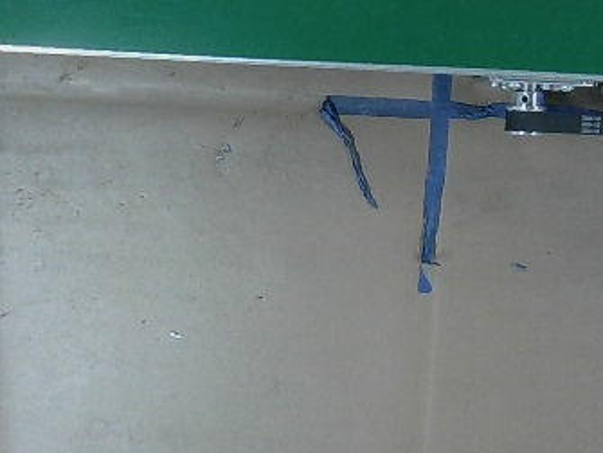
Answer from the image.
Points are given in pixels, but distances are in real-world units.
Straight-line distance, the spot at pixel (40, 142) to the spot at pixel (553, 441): 13.2 inches.
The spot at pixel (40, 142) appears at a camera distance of 18.6 inches.
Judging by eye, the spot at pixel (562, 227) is 18.0 inches from the camera.
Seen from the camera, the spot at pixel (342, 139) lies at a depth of 18.1 inches.
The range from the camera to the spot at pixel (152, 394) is 19.2 inches.
